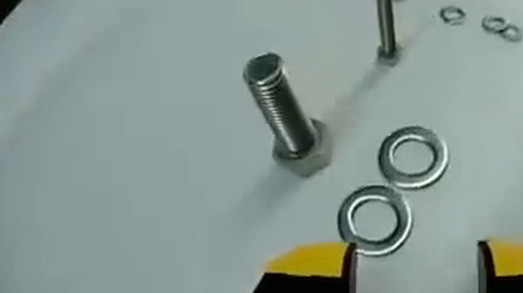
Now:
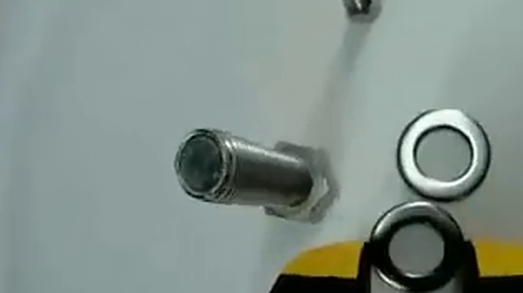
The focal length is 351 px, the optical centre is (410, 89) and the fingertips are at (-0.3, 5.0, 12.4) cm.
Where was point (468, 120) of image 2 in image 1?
[439, 140]
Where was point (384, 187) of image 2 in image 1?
[364, 168]
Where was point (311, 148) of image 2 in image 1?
[324, 123]
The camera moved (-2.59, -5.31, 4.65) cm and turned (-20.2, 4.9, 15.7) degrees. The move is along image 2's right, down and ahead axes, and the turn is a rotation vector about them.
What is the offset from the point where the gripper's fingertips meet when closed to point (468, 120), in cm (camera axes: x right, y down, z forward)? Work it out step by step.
Same point in image 1: (439, 140)
Lens distortion: small
Without the rotation = (439, 140) rotated by (20.2, -4.9, -15.7) degrees = (405, 11)
Disparity in y = 11 - 120 = -109 px
Pixels from centre = 11 - 89 = -78 px
Depth = (focal length × move down - pixels from centre × move ahead) / disparity = (351 × (-5.31) - (-78) × 4.65) / (-109) = (-1863.81 - (-362.7)) / (-109) = -1501.11 / (-109) = 13.8 cm
Right of the camera = (x - centre x) × depth / focal length = (468 - 410) × 13.8 / 351 = 2.3 cm
Down from the camera = (y - centre y) × depth / focal length = (120 - 89) × 13.8 / 351 = 1.2 cm
Offset = (right, down, depth) - fingertips = (2.3, 1.2, 13.8) - (-0.3, 5.0, 12.4) = (2.6, -3.8, 1.4) cm
If I closed now, would that point be between the fingertips? no
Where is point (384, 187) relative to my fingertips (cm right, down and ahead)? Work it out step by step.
Same point in image 1: (364, 168)
Lens distortion: small
Without the rotation = (364, 168) rotated by (20.2, -4.9, -15.7) degrees = (341, 58)
Disparity in y = 58 - 187 = -129 px
Pixels from centre = 58 - 89 = -31 px
Depth = (focal length × move down - pixels from centre × move ahead) / disparity = (351 × (-5.31) - (-31) × 4.65) / (-129) = (-1863.81 - (-144.15)) / (-129) = -1719.66 / (-129) = 13.3 cm
Right of the camera = (x - centre x) × depth / focal length = (384 - 410) × 13.3 / 351 = -1.0 cm
Down from the camera = (y - centre y) × depth / focal length = (187 - 89) × 13.3 / 351 = 3.7 cm
Offset = (right, down, depth) - fingertips = (-1.0, 3.7, 13.3) - (-0.3, 5.0, 12.4) = (-0.7, -1.3, 0.9) cm
If I closed now, would that point be between the fingertips? maybe
